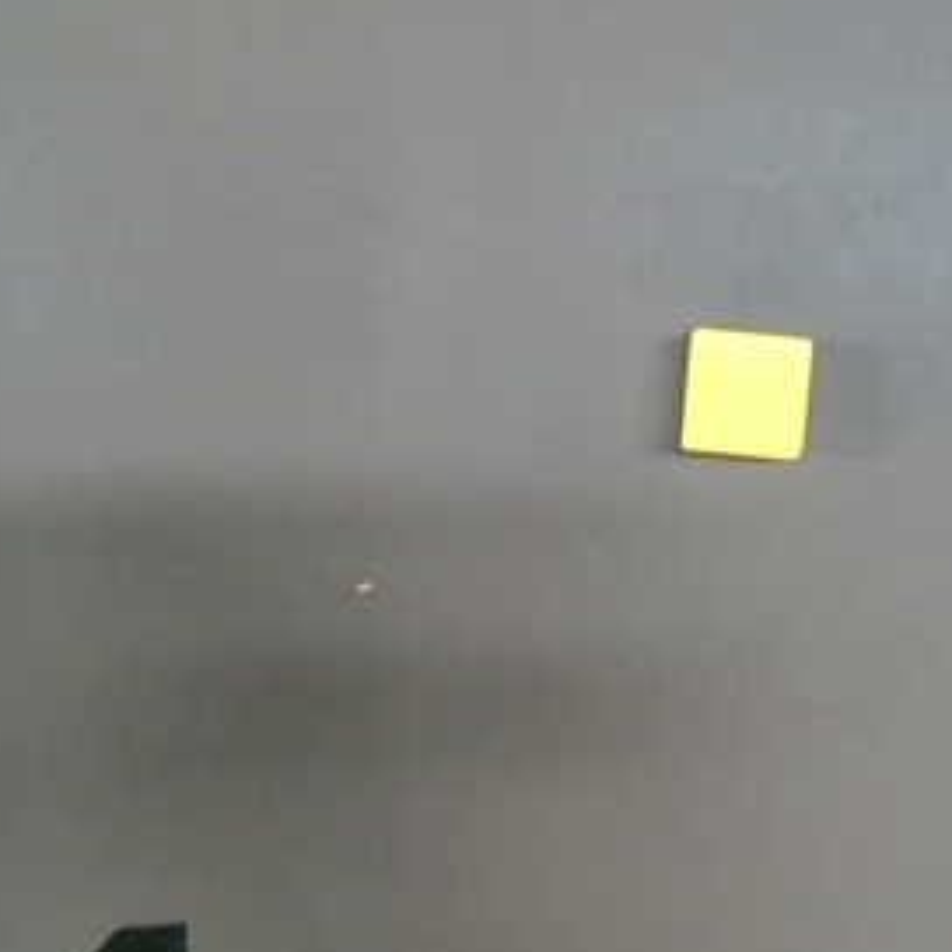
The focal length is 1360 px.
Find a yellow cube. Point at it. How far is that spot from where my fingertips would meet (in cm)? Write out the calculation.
Where the fingertips would meet: at (591, 943), depth ≈ 16.4 cm
Yellow cube: at (747, 407), depth ≈ 55.5 cm
Forward = object depth − fingertip depth = 55.5 − 16.4 = 39.1 cm
Right of the fingertips ≈ 3.8 cm
Down from the fingertips ≈ -7.7 cm
Total distance = √(forward² + right² + down²) = √(39.1² + 3.8² + (-7.7)²) = 40.0 cm
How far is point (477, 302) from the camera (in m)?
0.594
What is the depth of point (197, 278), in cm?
59.7
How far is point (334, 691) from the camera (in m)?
0.613
